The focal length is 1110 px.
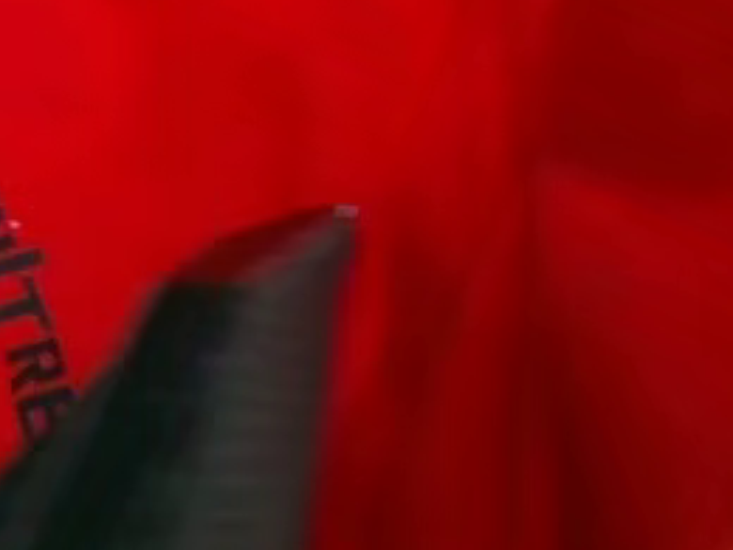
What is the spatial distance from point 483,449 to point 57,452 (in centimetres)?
4.1

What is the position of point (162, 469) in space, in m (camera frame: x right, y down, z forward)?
(-0.011, 0.011, 0.068)

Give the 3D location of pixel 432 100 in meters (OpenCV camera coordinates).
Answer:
(0.008, -0.021, 0.134)

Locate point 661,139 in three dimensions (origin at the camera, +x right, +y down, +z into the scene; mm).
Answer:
(23, -10, 84)

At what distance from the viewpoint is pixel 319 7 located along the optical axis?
14.9 cm

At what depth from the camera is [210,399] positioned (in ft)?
0.232

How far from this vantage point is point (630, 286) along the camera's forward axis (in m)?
0.084

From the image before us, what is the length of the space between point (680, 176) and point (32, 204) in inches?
3.46

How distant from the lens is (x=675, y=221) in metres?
0.083

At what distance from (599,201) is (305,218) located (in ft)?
0.103

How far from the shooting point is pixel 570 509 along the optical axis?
0.307 ft

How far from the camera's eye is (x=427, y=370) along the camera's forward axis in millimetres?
109

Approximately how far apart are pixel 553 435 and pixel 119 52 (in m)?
0.089

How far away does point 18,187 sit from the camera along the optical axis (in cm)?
14.5

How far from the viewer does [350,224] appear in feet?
0.362

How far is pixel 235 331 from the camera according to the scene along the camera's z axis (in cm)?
7.6
